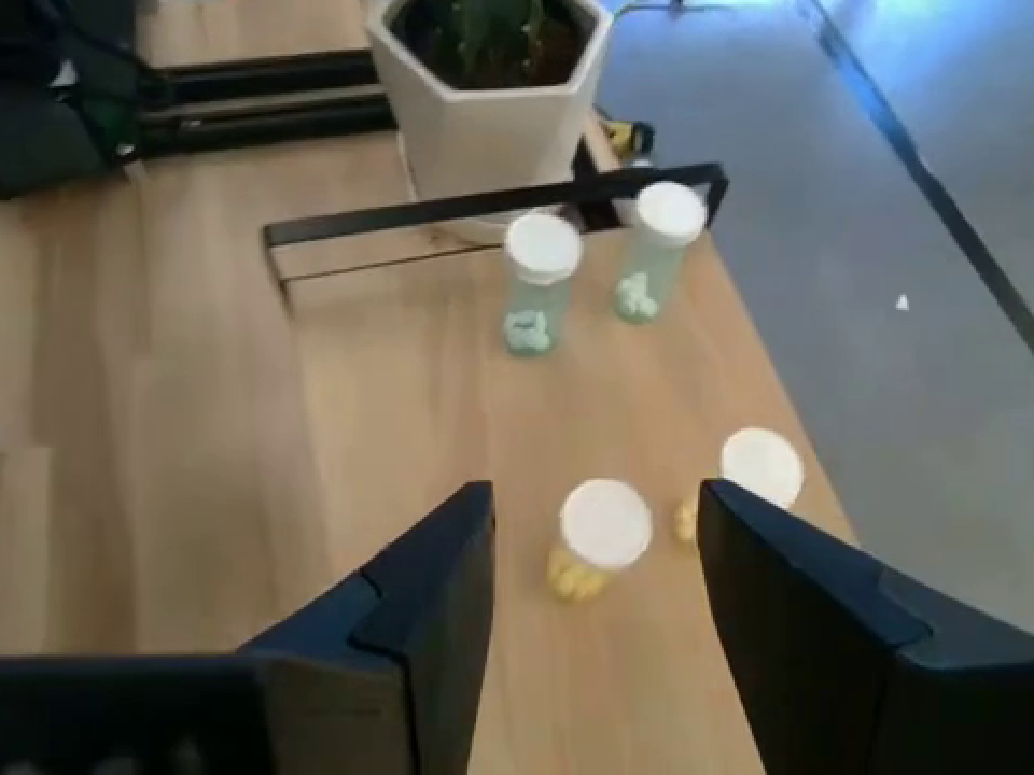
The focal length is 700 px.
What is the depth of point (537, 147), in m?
0.41
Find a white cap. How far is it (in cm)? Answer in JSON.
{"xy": [543, 246], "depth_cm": 24.7}
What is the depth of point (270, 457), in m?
0.41
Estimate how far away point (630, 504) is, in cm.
20.2
